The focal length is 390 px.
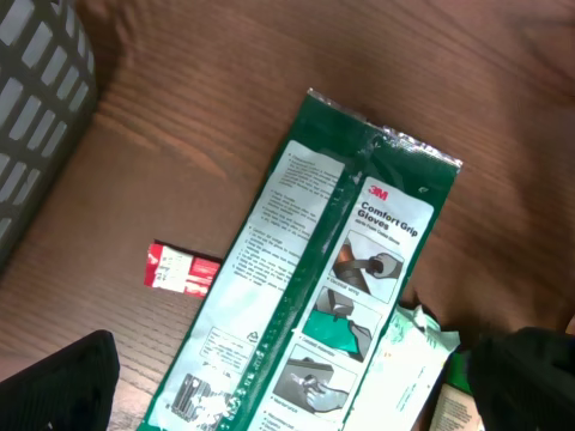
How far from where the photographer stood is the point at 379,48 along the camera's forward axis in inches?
13.90

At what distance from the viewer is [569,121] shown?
1.204 ft

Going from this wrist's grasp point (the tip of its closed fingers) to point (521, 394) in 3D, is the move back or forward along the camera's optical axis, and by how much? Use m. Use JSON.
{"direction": "back", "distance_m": 0.022}

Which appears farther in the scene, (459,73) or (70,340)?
(459,73)

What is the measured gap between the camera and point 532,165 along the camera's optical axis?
35.6cm

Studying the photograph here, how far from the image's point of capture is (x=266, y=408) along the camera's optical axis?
279 millimetres

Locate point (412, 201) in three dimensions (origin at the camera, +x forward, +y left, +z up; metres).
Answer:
(0.308, -0.099, 0.011)

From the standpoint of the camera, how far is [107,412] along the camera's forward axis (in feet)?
0.31

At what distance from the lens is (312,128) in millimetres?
319

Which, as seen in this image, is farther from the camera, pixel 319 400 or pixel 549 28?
pixel 549 28

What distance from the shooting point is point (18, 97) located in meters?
0.20

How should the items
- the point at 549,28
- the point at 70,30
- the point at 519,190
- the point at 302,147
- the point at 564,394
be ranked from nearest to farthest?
the point at 564,394 < the point at 70,30 < the point at 302,147 < the point at 519,190 < the point at 549,28

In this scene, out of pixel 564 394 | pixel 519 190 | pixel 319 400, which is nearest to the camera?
pixel 564 394

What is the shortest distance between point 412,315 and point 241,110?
219mm

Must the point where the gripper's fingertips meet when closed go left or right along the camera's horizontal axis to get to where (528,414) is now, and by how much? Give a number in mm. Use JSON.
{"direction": "right", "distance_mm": 46}

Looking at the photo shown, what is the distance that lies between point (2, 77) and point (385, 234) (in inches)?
9.98

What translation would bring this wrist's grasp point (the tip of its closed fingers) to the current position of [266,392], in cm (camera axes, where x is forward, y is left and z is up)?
(18.6, 1.5, -9.4)

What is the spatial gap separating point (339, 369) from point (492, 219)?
19.2cm

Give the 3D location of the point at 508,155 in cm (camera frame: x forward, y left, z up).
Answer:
(35.5, -20.4, 5.6)

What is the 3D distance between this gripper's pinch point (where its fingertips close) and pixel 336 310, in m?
0.20

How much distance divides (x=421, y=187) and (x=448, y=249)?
6.8 cm

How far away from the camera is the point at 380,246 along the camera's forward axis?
0.30 metres

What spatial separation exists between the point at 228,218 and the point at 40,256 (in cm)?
14.7

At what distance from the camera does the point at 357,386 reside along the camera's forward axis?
0.28 metres

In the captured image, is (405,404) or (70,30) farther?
(405,404)

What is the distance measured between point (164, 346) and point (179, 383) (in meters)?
0.03

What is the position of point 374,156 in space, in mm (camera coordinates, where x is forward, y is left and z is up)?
(314, -70, 48)
